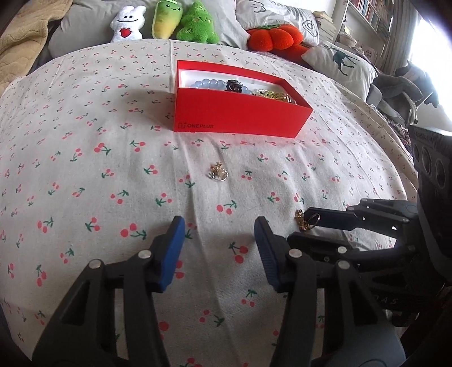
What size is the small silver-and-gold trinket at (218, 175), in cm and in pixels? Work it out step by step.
Actual size ≈ 1.9 cm
Endpoints: (212, 164), (222, 181)
Size in pixels = √((222 - 212)² + (181 - 164)²) = 20 px
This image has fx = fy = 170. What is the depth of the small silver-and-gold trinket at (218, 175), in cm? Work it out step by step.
Distance from the camera = focal length × actual size / size in pixels = 170 × 1.9 / 20 = 16.1 cm
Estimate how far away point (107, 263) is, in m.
0.087
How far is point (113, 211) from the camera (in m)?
0.110
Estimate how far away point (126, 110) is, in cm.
18.5
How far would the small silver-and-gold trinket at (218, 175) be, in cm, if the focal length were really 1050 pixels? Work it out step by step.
Distance from the camera = focal length × actual size / size in pixels = 1050 × 1.9 / 20 = 99.8 cm
